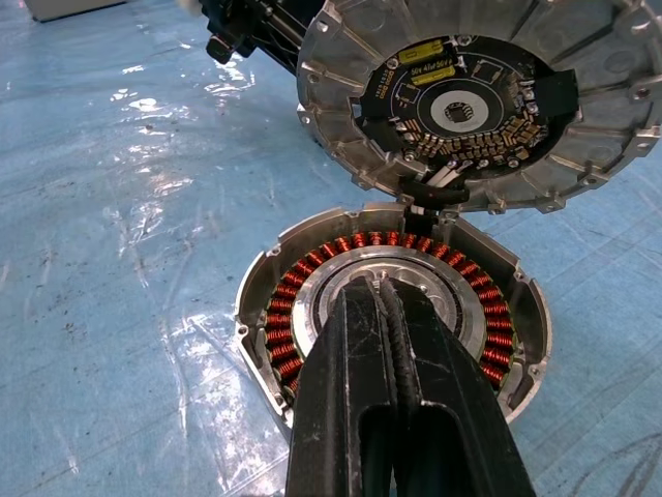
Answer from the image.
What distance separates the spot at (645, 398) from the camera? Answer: 0.13 m
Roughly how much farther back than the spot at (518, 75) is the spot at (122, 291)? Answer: 0.08 m
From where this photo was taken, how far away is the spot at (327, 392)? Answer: 0.06 m
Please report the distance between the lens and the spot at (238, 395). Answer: 0.14 m
